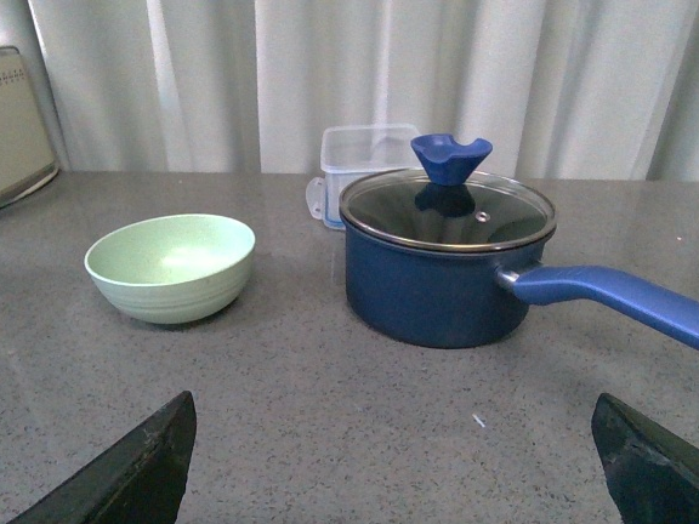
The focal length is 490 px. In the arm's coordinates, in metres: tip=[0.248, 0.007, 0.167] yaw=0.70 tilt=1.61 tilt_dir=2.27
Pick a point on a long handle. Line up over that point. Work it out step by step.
Long handle: pixel (691, 322)
Going straight down, the gripper lands: below the image
Error right in the image ≈ 0.159 m
Error up in the image ≈ 0.122 m
Image right, in the arm's axes = (cos(yaw), sin(yaw)) = (cos(0.70), sin(0.70)) = (0.765, 0.644)
Image up, in the arm's axes = (-sin(yaw), cos(yaw)) = (-0.644, 0.765)
Move = error right · image right + error up · image up = 0.159 · (0.765, 0.644) + 0.122 · (-0.644, 0.765) = (0.043, 0.196) m
Target = tip + move = (0.248, 0.007) + (0.043, 0.196) = (0.291, 0.203) m
Distance to move = √(0.043² + 0.196²) = 0.201 m
Lined up already (within 0.02 m)? 0.201 ≥ 0.02, so no
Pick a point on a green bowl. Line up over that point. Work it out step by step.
Green bowl: pixel (168, 269)
Going straight down, the gripper lands: below the image
Error right in the image ≈ -0.175 m
Error up in the image ≈ 0.326 m
Image right, in the arm's axes = (cos(yaw), sin(yaw)) = (cos(0.70), sin(0.70)) = (0.765, 0.644)
Image up, in the arm's axes = (-sin(yaw), cos(yaw)) = (-0.644, 0.765)
Move = error right · image right + error up · image up = -0.175 · (0.765, 0.644) + 0.326 · (-0.644, 0.765) = (-0.344, 0.137) m
Target = tip + move = (0.248, 0.007) + (-0.344, 0.137) = (-0.096, 0.144) m
Distance to move = √((-0.344)² + 0.137²) = 0.370 m
Lined up already (within 0.02 m)? 0.370 ≥ 0.02, so no
